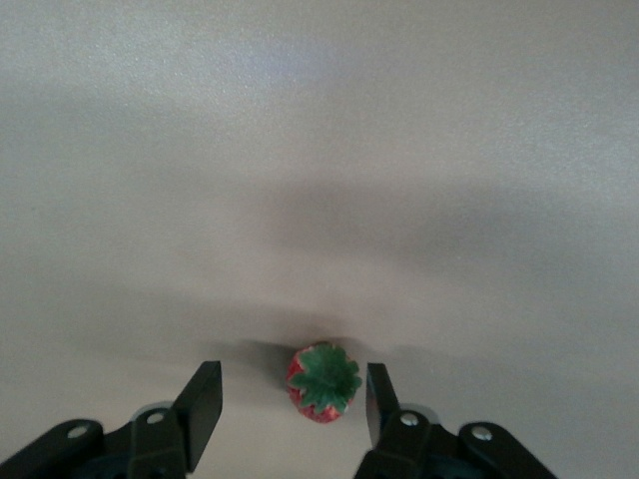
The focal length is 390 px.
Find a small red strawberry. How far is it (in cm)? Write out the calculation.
Pixel: (322, 379)
Edges: (304, 414), (339, 347)
Size in the image = √((339 − 304)² + (414 − 347)²) = 76 px
True size ≈ 3.0 cm
Distance = focal length × true size ÷ size in the image = 390 × 3.0 ÷ 76 = 15.4 cm
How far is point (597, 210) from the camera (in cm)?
15.8
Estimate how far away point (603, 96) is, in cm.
14.8
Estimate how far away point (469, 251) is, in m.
0.16
